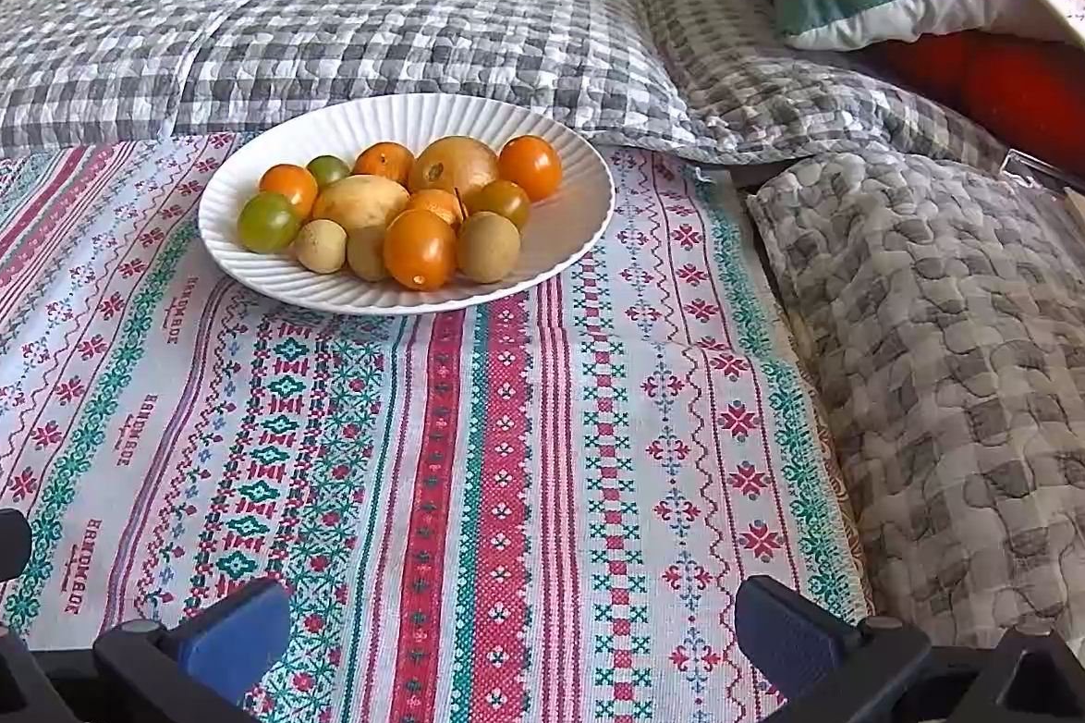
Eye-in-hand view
If the camera swivels sideways, in which direction, right or left, does the patterned cloth near (1017, 481) get centred before it is lost?
right
Which way should the patterned cloth near (1017, 481) slide to get closer to the centre of the photo, left or right?
left
